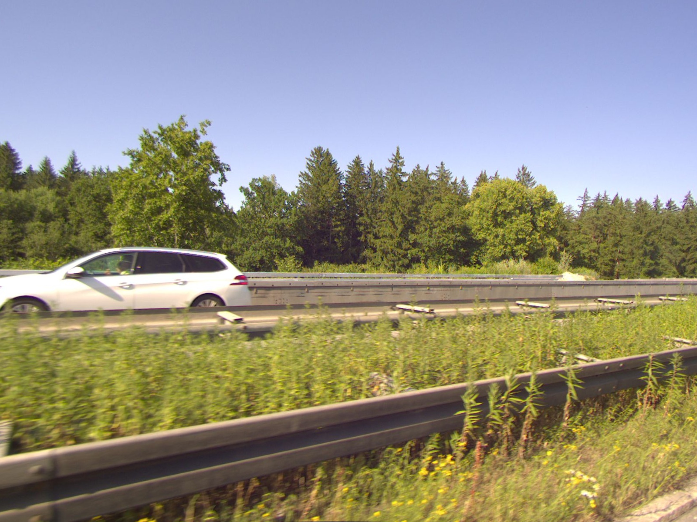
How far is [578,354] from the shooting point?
11.8ft

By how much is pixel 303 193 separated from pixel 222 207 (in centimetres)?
5921

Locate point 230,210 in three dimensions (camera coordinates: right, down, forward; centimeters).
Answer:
(-561, -229, 2030)

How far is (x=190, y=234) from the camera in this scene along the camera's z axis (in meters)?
22.8

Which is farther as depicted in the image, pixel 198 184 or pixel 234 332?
pixel 198 184

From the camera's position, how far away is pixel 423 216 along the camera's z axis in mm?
69529

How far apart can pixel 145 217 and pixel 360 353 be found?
1890 cm

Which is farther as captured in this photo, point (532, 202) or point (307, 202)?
point (307, 202)

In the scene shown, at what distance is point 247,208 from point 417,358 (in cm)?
7260

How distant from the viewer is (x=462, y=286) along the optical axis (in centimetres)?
1515

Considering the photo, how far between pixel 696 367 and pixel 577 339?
2052 millimetres

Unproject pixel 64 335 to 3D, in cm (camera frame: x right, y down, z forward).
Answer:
(-169, 43, 252)

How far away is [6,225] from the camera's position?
196ft

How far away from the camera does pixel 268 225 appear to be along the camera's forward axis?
68860 millimetres

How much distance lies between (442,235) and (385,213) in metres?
10.4

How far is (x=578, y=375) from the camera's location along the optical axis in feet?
11.4

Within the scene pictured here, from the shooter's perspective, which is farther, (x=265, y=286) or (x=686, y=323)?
(x=265, y=286)

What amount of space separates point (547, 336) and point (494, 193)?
70099mm

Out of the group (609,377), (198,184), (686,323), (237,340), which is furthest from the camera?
(198,184)

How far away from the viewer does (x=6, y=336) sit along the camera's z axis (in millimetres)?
2345

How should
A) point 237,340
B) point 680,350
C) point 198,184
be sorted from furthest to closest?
1. point 198,184
2. point 680,350
3. point 237,340

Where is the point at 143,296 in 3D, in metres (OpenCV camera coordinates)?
(-3.53, 0.60, 7.31)

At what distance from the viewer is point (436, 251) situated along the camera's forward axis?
71.5m
